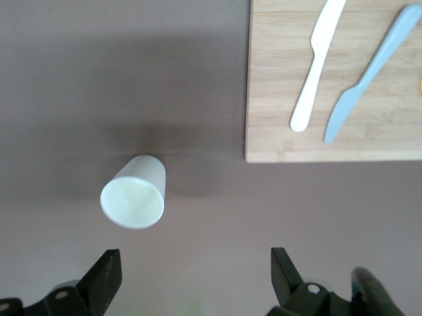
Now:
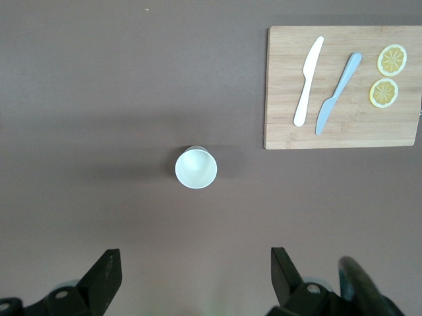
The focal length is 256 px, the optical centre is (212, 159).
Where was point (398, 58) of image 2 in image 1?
out of view
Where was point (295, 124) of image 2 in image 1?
[293, 127]
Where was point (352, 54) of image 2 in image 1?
[404, 7]
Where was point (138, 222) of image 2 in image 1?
[82, 243]
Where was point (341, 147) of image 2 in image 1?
[361, 159]
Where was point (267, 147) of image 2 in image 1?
[248, 160]
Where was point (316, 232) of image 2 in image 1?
[313, 260]
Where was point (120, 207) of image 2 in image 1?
[55, 227]
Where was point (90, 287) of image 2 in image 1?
on the gripper
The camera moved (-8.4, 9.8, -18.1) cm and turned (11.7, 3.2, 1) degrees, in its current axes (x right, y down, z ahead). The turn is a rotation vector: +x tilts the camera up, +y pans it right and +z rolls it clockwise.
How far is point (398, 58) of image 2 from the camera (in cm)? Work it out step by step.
Match in image 1: out of view, so can't triangulate
Depth by eye ≈ 50.6 cm
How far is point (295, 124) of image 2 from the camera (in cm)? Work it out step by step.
Match in image 1: (293, 127)
Lens distortion: small
Without the rotation = (293, 127) rotated by (-11.7, -3.2, -1) degrees = (277, 178)
Shift in y = 178 - 124 = 54 px
Pixels from centre = 178 - 159 = 19 px
Depth = (focal length × move down - pixels from centre × move ahead) / shift = (256 × 9.8 - 19 × (-18.1)) / 54 = (2508.8 - (-343.9)) / 54 = 2852.7 / 54 = 52.8 cm
